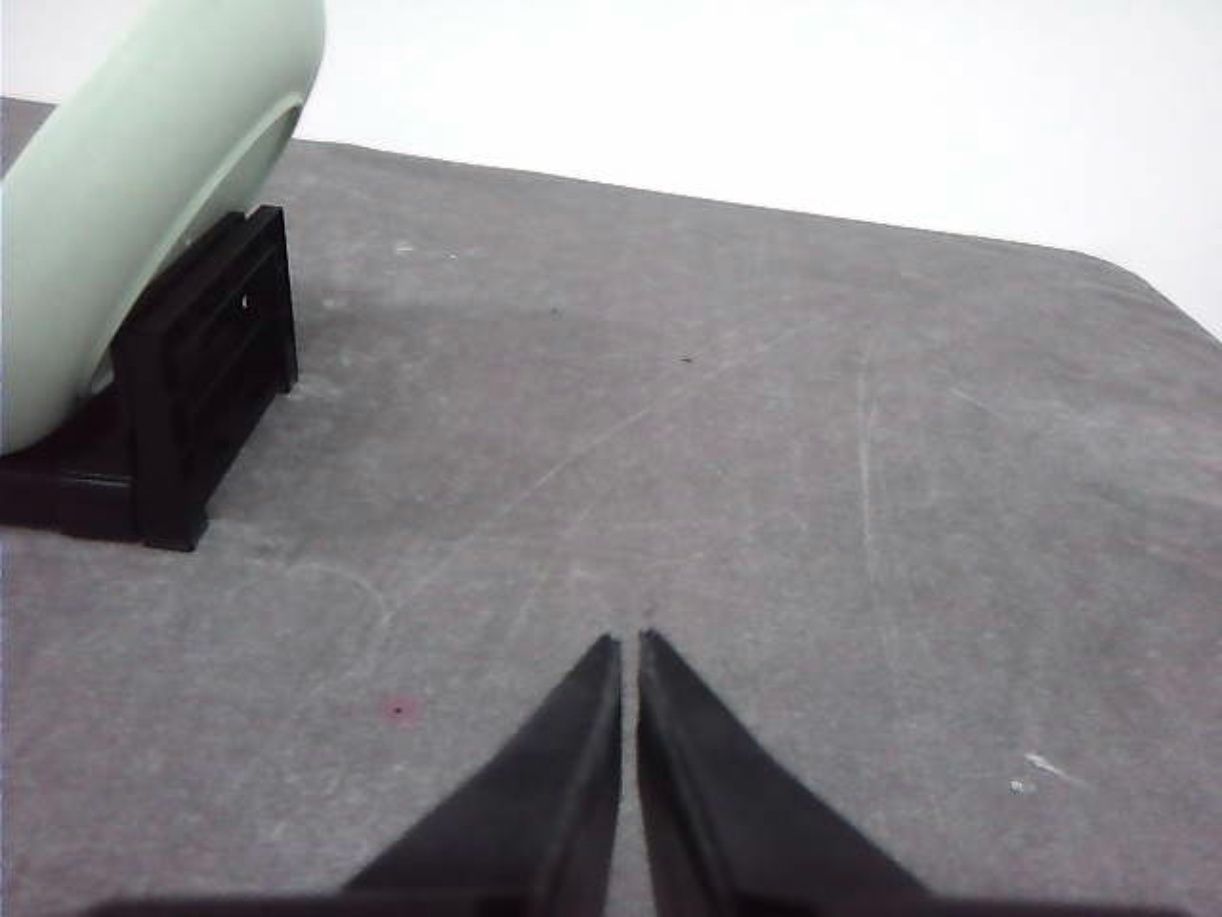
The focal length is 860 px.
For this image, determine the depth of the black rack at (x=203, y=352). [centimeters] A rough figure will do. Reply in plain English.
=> The depth is 28 cm.
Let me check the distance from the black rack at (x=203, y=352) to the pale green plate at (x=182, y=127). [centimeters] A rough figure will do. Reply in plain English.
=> Around 9 cm, point to point.
